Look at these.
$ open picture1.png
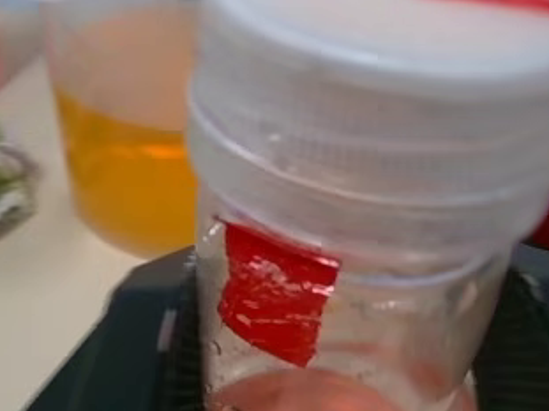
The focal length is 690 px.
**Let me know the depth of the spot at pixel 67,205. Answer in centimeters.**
around 35.1 centimetres

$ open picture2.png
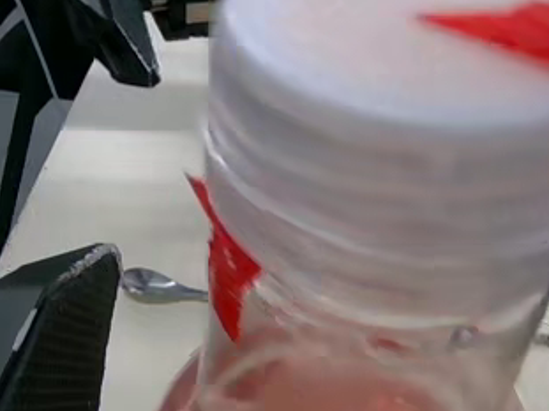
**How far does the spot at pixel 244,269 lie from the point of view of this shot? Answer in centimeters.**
around 7.5 centimetres

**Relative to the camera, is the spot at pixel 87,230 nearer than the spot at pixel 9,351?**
no

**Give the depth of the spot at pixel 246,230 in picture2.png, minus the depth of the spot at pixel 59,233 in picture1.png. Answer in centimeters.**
-26.4 centimetres

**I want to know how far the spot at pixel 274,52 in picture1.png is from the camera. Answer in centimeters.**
around 5.8 centimetres

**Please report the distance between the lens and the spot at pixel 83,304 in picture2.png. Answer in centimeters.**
around 8.3 centimetres

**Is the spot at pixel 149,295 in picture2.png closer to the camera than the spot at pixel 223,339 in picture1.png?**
no

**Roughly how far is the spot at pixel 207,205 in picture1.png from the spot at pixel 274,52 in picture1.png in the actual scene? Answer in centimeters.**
around 1.9 centimetres

